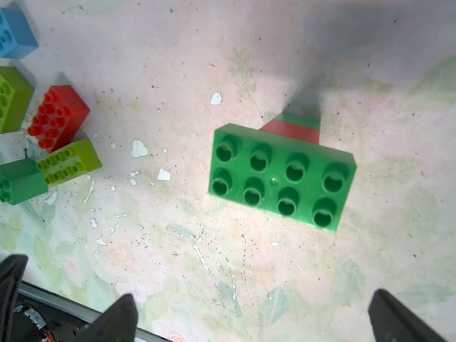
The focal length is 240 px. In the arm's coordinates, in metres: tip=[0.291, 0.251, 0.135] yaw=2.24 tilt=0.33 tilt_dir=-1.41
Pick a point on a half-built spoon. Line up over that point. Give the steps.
Half-built spoon: at (281, 173)
Where the gripper would land: (291, 183)
Gap right in the picture ≈ 0.006 m (measured parallel to the ground, though from here the point appears left of the landing spot)
Gap up in the picture ≈ 0.043 m
Picture right, in the arm's axes = (cos(yaw), sin(yaw)) = (cos(2.24), sin(2.24)) = (-0.620, 0.784)
Picture up, in the arm's axes = (-sin(yaw), cos(yaw)) = (-0.784, -0.620)
Move = gap right × picture right + gap up × picture up = 0.006 × (-0.620, 0.784) + 0.043 × (-0.784, -0.620) = (-0.037, -0.022) m
Goal = tip + move = (0.291, 0.251) + (-0.037, -0.022) = (0.254, 0.229) m
Length of the move = √((-0.037)² + (-0.022)²) = 0.043 m
Lined up before moving (within 0.02 m)? 0.043 ≥ 0.02, so no
